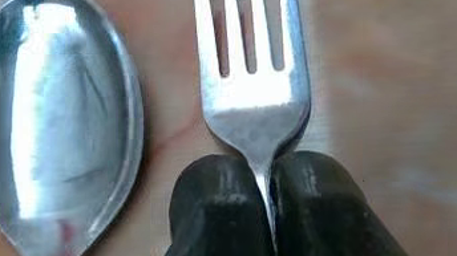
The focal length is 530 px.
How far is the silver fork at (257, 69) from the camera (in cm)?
12.4
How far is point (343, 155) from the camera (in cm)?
11.2
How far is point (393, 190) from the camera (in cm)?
10.7
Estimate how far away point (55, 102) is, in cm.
11.3
